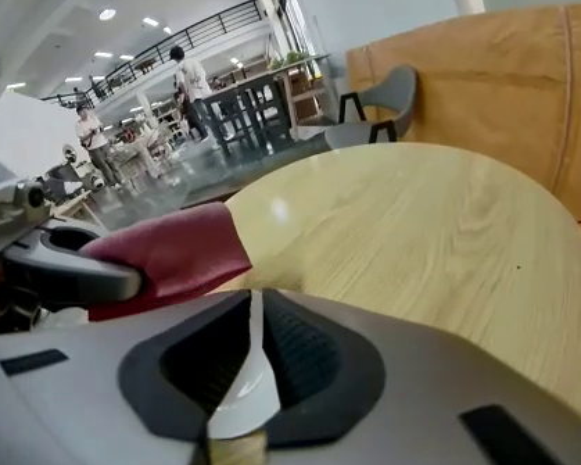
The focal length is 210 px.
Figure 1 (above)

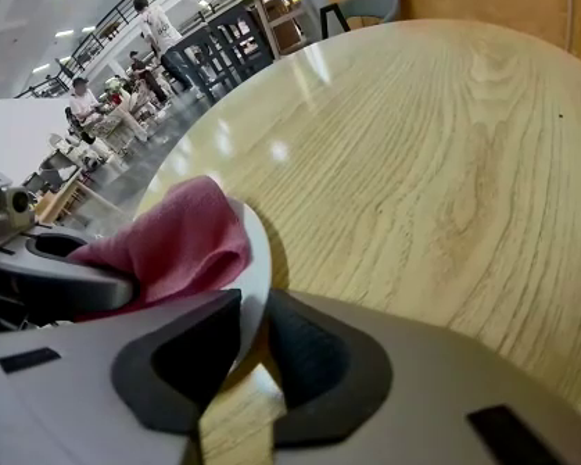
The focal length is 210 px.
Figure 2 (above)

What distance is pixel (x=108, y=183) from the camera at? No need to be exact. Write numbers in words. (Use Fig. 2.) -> Ninety-three inches.
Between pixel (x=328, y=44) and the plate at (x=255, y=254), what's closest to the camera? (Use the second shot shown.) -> The plate at (x=255, y=254).
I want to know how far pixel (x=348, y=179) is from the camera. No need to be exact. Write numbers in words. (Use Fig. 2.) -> Five inches.
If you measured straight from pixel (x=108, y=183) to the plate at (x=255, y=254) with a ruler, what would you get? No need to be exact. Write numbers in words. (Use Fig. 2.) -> One hundred forty-two inches.
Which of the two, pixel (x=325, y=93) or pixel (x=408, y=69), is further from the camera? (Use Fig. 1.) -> Pixel (x=325, y=93).
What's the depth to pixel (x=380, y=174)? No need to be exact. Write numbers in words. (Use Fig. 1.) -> Fourteen inches.
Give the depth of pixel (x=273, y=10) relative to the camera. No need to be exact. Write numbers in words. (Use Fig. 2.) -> Seventy inches.
